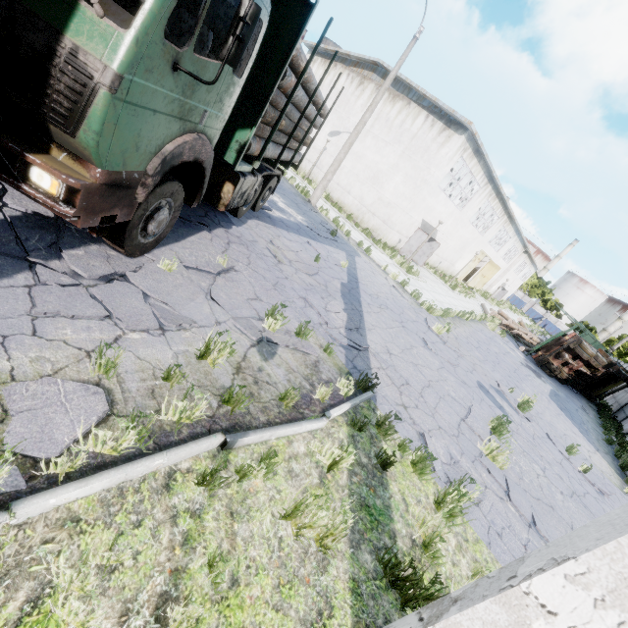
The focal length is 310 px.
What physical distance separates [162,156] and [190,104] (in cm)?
63

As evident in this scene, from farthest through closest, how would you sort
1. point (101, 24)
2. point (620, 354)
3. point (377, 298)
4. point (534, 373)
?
point (620, 354) → point (534, 373) → point (377, 298) → point (101, 24)

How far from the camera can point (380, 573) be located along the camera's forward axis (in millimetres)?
3021

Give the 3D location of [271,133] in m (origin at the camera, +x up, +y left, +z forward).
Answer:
(3.25, 0.77, 5.68)

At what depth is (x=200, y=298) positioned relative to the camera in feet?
15.5

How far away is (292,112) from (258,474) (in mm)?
7097

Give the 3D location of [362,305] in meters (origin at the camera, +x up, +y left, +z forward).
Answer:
(0.24, -1.39, 9.01)

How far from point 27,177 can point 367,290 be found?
890 centimetres

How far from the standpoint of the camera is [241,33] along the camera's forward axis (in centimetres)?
268

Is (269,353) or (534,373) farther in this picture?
(534,373)

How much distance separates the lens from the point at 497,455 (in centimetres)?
605

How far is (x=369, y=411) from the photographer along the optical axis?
5047 millimetres

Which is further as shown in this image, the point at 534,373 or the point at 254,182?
the point at 534,373

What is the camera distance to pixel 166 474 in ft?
8.52

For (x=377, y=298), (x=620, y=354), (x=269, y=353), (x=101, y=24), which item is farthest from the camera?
(x=620, y=354)

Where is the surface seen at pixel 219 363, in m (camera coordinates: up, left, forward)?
(-0.59, 1.12, 3.72)

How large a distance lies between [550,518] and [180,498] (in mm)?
6797

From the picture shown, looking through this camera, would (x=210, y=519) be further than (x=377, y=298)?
No

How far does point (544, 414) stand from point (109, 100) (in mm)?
14632

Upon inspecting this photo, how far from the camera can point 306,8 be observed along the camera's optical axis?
13.9 feet

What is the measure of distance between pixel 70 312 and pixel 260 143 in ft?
14.1

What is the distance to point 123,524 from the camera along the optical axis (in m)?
2.19

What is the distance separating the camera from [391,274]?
14.7 meters
